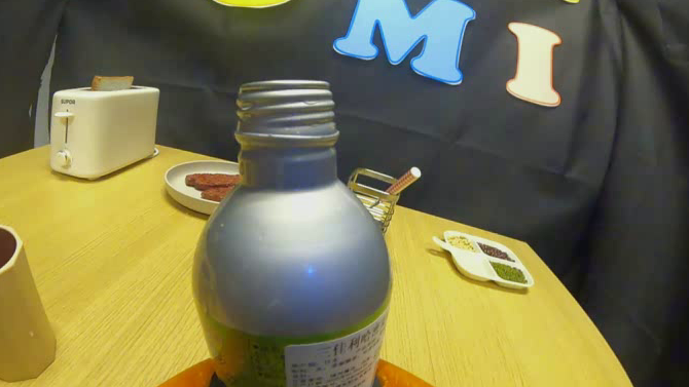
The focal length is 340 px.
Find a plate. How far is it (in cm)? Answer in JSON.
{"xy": [203, 206], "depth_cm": 45.3}
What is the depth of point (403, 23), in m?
0.587
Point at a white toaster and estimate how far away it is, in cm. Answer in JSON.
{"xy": [102, 119], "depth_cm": 47.8}
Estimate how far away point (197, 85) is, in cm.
74.0
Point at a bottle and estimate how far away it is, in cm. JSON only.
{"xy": [289, 268], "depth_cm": 8.0}
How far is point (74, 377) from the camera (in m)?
0.187
